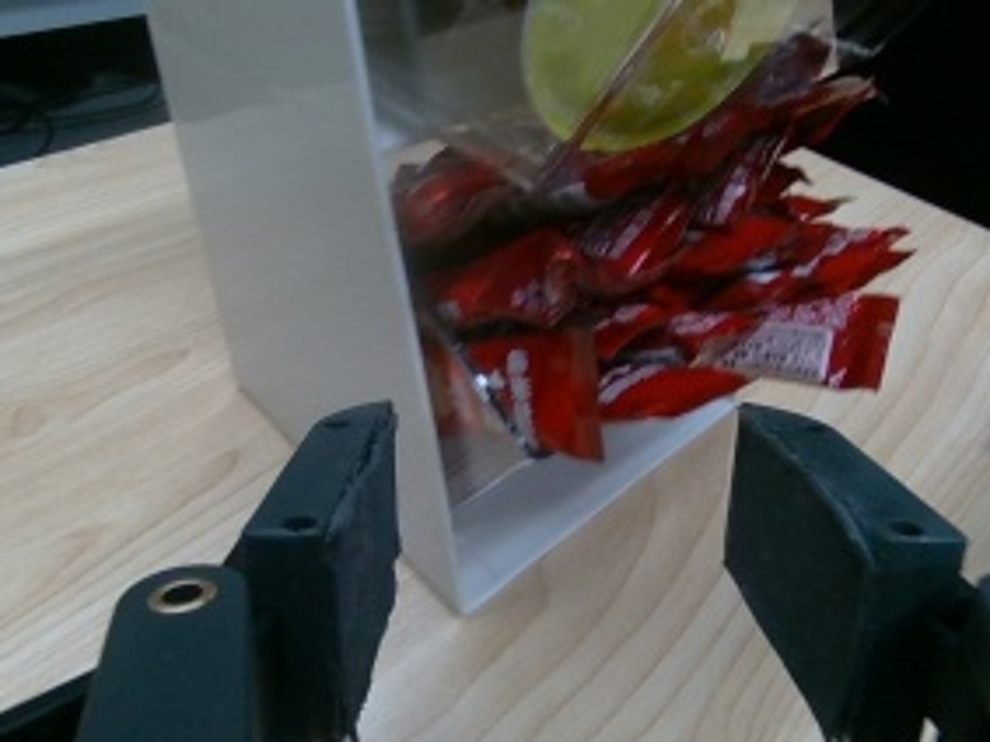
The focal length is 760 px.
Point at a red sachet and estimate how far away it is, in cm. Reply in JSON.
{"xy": [536, 365], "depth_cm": 15.4}
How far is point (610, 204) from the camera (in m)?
0.16
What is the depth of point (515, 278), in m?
0.15
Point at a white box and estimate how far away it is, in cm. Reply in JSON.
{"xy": [285, 134], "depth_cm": 16.2}
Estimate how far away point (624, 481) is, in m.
0.26
